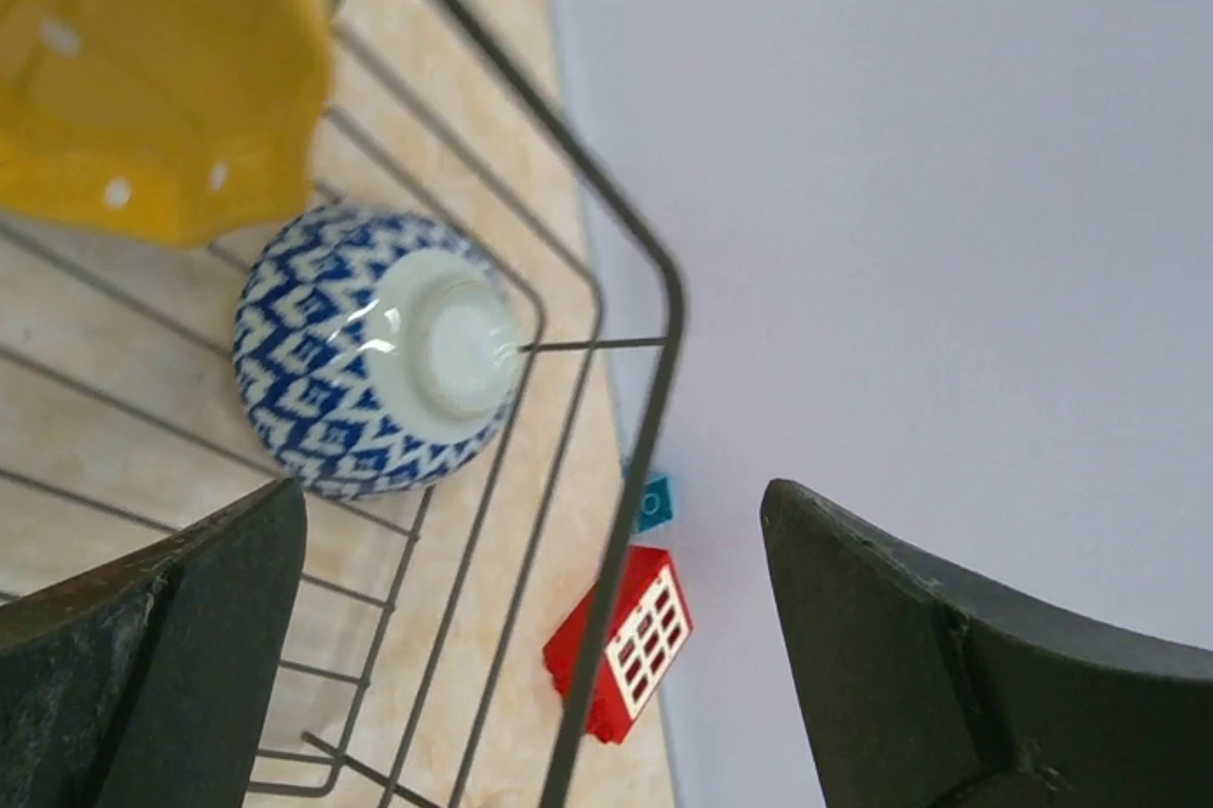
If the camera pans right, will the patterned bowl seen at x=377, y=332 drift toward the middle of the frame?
no

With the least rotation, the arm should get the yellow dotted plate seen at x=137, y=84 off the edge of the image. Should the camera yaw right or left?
right

